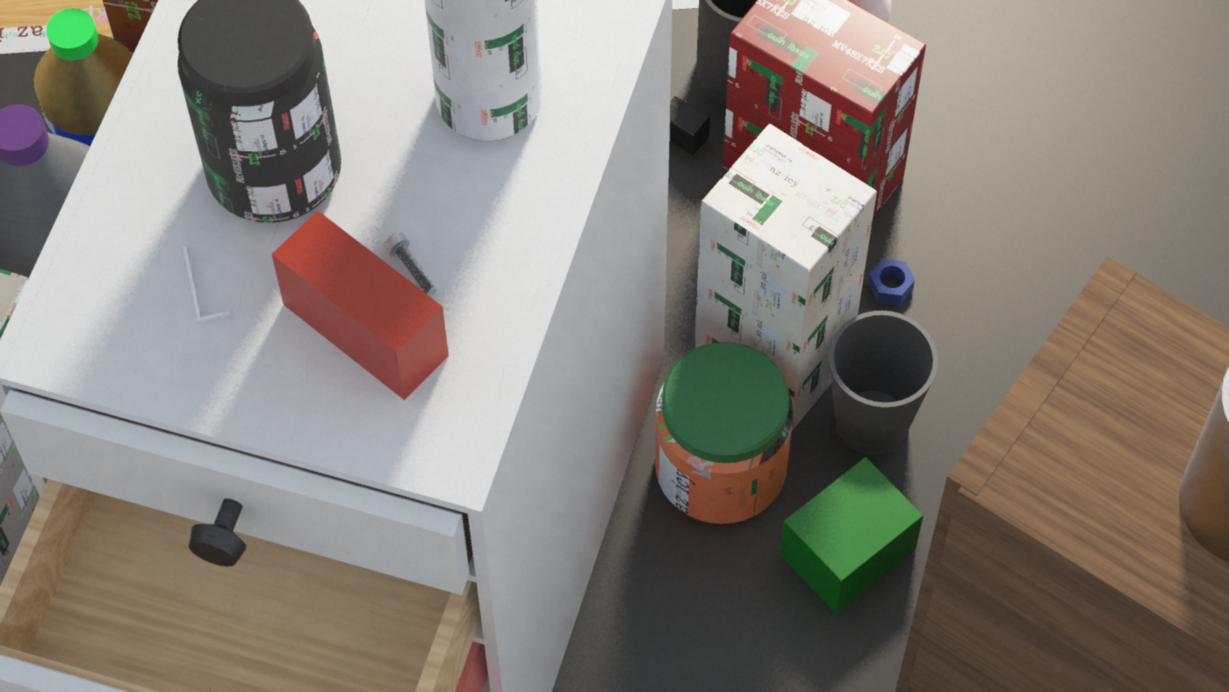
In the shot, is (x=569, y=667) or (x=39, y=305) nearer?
(x=39, y=305)

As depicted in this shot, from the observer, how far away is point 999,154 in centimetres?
182.4

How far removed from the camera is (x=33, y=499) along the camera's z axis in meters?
1.58

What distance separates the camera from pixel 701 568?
168.2 cm

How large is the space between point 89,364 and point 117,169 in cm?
10.9

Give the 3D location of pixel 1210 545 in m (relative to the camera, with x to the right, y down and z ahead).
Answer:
(0.295, 0.099, 1.338)

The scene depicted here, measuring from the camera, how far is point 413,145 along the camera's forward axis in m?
1.34

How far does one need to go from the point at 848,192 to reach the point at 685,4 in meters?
1.08

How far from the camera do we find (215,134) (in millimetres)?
1253

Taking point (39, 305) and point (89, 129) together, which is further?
point (89, 129)

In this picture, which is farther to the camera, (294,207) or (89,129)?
(89,129)

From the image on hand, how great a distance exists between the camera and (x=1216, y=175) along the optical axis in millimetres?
1816

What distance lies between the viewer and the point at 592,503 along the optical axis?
63.23 inches

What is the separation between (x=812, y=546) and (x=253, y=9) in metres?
0.56

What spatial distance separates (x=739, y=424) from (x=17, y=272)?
0.43 m

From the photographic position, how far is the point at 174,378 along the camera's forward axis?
1281mm

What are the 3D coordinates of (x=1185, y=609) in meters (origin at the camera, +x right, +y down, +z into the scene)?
(0.281, 0.129, 1.329)
